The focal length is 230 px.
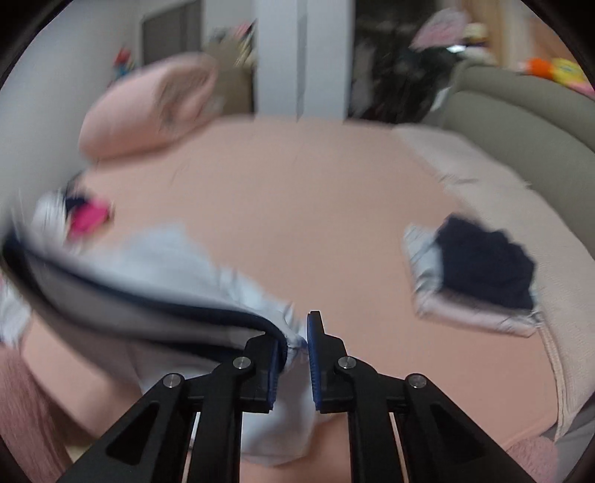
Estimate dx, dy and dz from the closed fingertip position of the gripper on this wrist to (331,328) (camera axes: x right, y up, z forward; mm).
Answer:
(34, -38, 109)

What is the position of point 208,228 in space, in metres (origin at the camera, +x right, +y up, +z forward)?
(-0.150, 0.052, 0.359)

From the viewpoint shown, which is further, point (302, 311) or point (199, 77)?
point (199, 77)

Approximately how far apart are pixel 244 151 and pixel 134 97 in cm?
51.0

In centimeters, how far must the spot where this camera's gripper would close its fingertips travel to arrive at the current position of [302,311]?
12.7

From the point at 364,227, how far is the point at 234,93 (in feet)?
6.176

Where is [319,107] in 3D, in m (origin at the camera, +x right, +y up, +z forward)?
(0.164, 1.223, 1.557)

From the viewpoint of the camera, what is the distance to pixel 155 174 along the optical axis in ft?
1.823

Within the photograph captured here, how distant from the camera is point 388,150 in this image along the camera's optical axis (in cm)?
69.5

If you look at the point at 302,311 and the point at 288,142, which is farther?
the point at 288,142

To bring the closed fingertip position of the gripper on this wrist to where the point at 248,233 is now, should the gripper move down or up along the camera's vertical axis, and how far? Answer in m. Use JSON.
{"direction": "up", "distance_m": 0.077}

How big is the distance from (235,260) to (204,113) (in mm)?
1034

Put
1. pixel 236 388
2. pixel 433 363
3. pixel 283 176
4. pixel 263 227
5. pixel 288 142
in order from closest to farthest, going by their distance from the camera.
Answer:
1. pixel 236 388
2. pixel 433 363
3. pixel 263 227
4. pixel 283 176
5. pixel 288 142

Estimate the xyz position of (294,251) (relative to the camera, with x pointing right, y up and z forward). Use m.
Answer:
(-0.006, 0.011, 0.322)

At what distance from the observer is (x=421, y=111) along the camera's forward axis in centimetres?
145.9

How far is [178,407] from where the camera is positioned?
0.053 m

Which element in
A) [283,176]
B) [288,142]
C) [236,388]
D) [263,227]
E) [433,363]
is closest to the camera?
[236,388]

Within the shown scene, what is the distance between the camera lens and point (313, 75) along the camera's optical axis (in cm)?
135.5

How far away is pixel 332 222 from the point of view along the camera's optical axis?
374 mm

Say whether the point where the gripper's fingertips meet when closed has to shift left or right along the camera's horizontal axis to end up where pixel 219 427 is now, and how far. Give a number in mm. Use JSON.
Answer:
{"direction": "left", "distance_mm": 22}

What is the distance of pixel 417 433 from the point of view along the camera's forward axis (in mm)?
44

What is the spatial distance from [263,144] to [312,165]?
245mm

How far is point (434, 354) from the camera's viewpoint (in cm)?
20.8

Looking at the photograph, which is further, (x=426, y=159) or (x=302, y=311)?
(x=426, y=159)

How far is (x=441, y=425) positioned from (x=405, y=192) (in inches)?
20.04

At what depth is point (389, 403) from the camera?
61 mm

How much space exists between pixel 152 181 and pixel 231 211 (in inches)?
13.33
